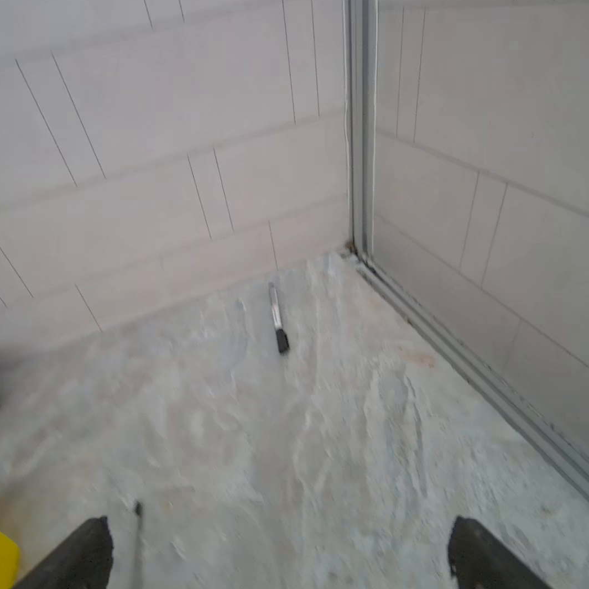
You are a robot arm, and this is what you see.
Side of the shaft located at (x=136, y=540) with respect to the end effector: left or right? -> left
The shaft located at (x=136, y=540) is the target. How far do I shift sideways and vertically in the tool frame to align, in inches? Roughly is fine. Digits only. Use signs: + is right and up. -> (-5, -9)
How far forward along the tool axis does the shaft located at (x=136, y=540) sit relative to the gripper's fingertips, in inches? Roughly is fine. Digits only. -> 6
